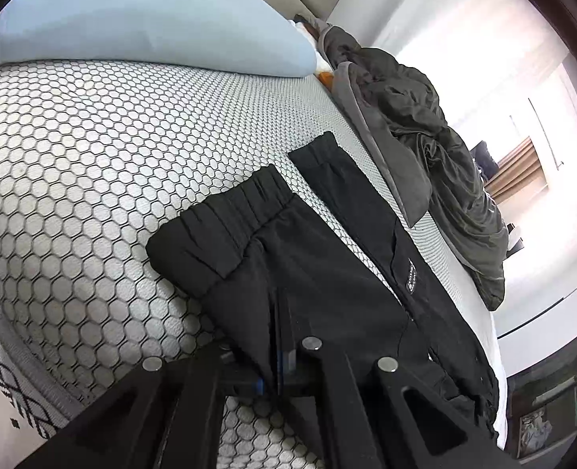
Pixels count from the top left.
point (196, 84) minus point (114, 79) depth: 8 cm
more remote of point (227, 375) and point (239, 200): point (239, 200)
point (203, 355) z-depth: 7 cm
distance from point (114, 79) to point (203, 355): 23 cm
